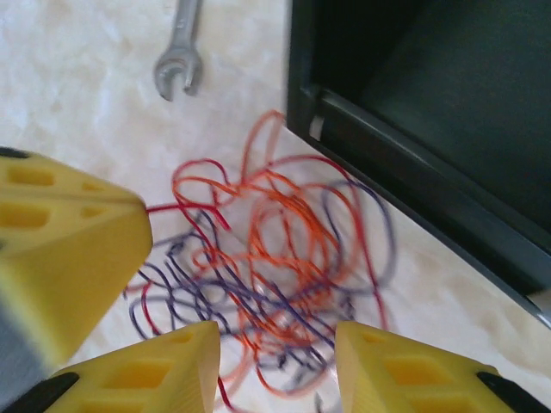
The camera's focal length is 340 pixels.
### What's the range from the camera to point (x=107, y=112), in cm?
22.3 centimeters

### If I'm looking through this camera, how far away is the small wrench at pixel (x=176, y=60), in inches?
7.5 inches

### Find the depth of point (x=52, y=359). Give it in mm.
74 millimeters

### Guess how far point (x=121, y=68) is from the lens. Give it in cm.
21.7 centimeters

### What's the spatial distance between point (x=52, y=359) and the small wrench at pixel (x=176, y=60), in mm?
167 millimeters

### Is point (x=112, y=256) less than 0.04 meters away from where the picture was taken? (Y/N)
N

